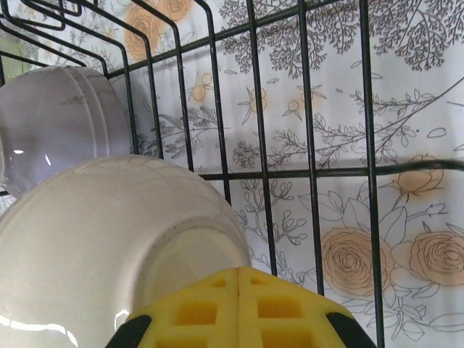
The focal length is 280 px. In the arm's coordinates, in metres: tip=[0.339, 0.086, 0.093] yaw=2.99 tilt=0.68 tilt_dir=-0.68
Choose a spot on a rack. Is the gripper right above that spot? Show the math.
Rack: at (312, 175)
Going straight down, the gripper lands at: (315, 224)
Offset right in the picture ≈ -0.001 m
Offset up in the picture ≈ 0.027 m
Picture right, in the arm's axes = (cos(yaw), sin(yaw)) = (cos(2.99), sin(2.99)) = (-0.989, 0.151)
Picture up, in the arm's axes = (-sin(yaw), cos(yaw)) = (-0.151, -0.989)
Move = offset right · picture right + offset up · picture up = -0.001 · (-0.989, 0.151) + 0.027 · (-0.151, -0.989) = (-0.003, -0.027) m
New position = tip + move = (0.339, 0.086) + (-0.003, -0.027) = (0.336, 0.059) m
Length of the move = √((-0.003)² + (-0.027)²) = 0.027 m
Lined up (within 0.02 m)? 0.027 ≥ 0.02, so no
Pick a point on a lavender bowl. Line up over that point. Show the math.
Lavender bowl: at (51, 123)
Going straight down, the gripper lands at: (315, 224)
Offset right in the picture ≈ -0.136 m
Offset up in the picture ≈ 0.058 m
Picture right, in the arm's axes = (cos(yaw), sin(yaw)) = (cos(2.99), sin(2.99)) = (-0.989, 0.151)
Picture up, in the arm's axes = (-sin(yaw), cos(yaw)) = (-0.151, -0.989)
Move = offset right · picture right + offset up · picture up = -0.136 · (-0.989, 0.151) + 0.058 · (-0.151, -0.989) = (0.126, -0.078) m
New position = tip + move = (0.339, 0.086) + (0.126, -0.078) = (0.465, 0.008) m
Length of the move = √(0.126² + (-0.078)²) = 0.148 m
Lined up already (within 0.02 m)? 0.148 ≥ 0.02, so no
